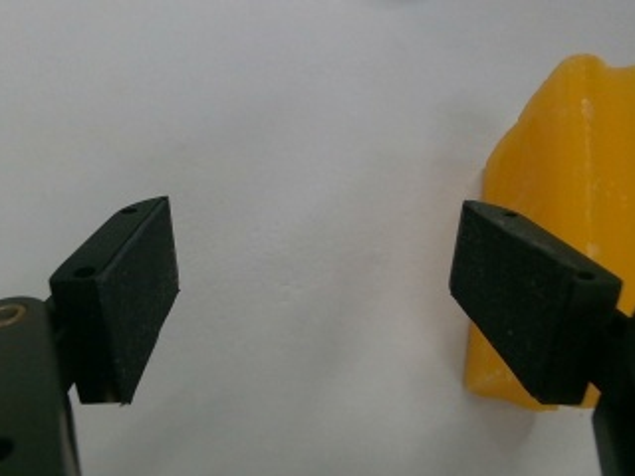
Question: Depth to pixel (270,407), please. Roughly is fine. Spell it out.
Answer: fifteen centimetres

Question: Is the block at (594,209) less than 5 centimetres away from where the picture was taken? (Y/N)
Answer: N

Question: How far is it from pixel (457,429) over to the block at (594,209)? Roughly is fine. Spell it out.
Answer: nine centimetres

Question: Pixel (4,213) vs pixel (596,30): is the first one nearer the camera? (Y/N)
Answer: Y

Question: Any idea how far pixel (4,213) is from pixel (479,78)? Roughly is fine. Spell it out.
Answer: twenty-four centimetres

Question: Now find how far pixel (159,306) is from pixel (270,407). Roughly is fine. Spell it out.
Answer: seven centimetres

